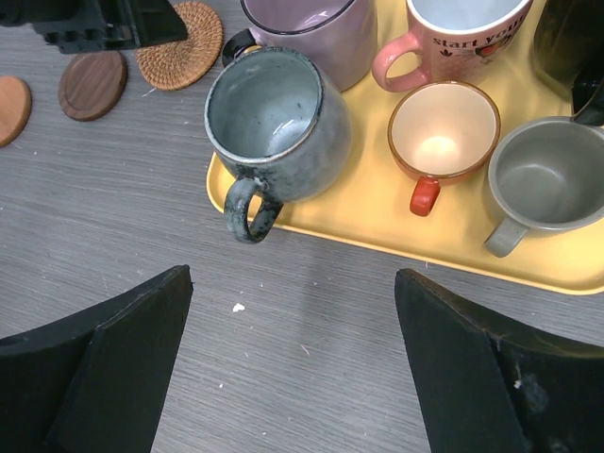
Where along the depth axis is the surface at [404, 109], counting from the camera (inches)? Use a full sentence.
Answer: Seen from the camera, the surface at [404, 109] lies at a depth of 9 inches.
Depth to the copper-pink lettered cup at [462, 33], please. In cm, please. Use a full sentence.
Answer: The copper-pink lettered cup at [462, 33] has a depth from the camera of 20 centimeters.
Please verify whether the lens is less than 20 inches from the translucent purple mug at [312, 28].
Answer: yes
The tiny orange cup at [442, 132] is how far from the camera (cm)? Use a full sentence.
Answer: The tiny orange cup at [442, 132] appears at a camera distance of 26 centimeters.
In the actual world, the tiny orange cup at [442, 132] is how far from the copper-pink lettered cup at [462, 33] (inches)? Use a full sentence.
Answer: The distance of the tiny orange cup at [442, 132] from the copper-pink lettered cup at [462, 33] is about 3 inches.
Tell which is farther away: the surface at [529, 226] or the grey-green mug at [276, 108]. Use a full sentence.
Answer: Measured from the camera, the farther of the surface at [529, 226] and the grey-green mug at [276, 108] is the grey-green mug at [276, 108].
